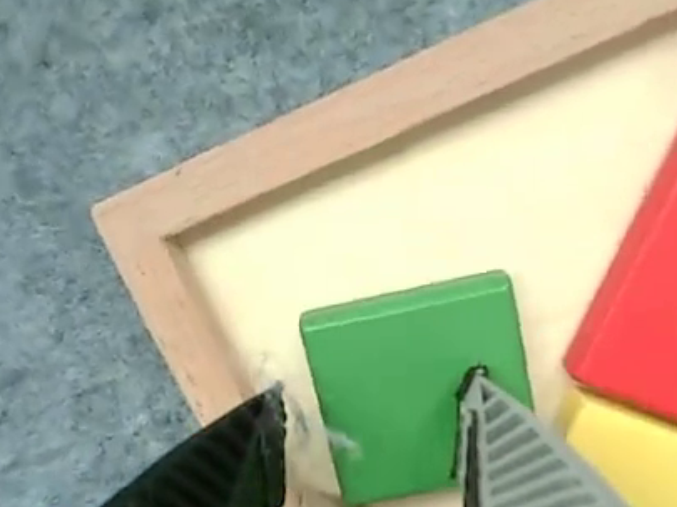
the spot at x=514, y=54 vs the spot at x=137, y=449 farther: the spot at x=137, y=449
range to the spot at x=338, y=245: 13cm
dist the spot at x=137, y=449 to the spot at x=338, y=245: 6cm
real distance the spot at x=370, y=471 to the spot at x=61, y=497: 6cm
sensor-to-spot at x=507, y=325 distance: 12cm
est. distance the spot at x=514, y=54 to the spot at x=507, y=325: 4cm
